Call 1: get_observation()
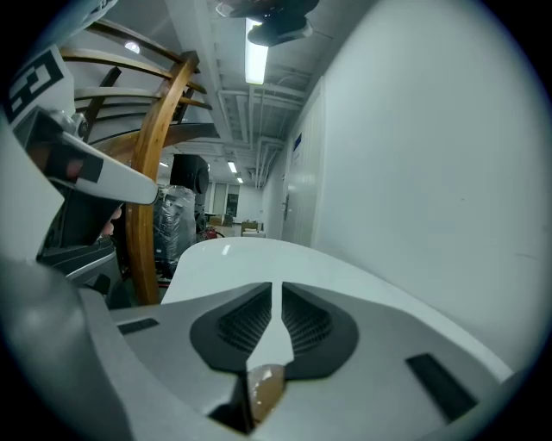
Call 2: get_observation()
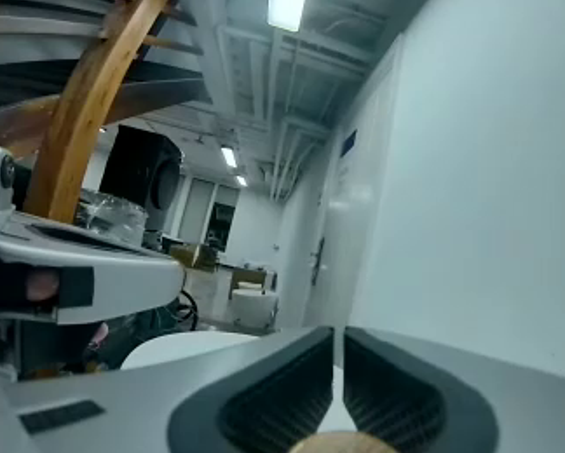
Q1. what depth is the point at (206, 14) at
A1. From where the picture was taken, the point at (206, 14) is about 1.26 metres away.

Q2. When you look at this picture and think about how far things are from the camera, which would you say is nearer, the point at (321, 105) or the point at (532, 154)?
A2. Out of the point at (321, 105) and the point at (532, 154), closest to the camera is the point at (532, 154).

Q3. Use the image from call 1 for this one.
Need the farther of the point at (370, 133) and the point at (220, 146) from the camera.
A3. Between the point at (370, 133) and the point at (220, 146), the one lying at greater depth is the point at (220, 146).

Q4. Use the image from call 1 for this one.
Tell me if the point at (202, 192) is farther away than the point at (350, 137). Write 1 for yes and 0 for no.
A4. 1

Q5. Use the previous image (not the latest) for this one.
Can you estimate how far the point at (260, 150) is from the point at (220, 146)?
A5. Measured in 3D, the distance from the point at (220, 146) to the point at (260, 150) is 0.85 metres.

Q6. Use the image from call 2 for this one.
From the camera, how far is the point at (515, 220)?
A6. The point at (515, 220) appears at a camera distance of 0.28 metres.

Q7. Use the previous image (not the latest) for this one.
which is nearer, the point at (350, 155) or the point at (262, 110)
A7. Comparing the point at (350, 155) and the point at (262, 110), the smaller distance from the camera belongs to the point at (350, 155).

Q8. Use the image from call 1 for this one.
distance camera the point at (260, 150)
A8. Measured from the camera, the point at (260, 150) is 2.10 metres away.

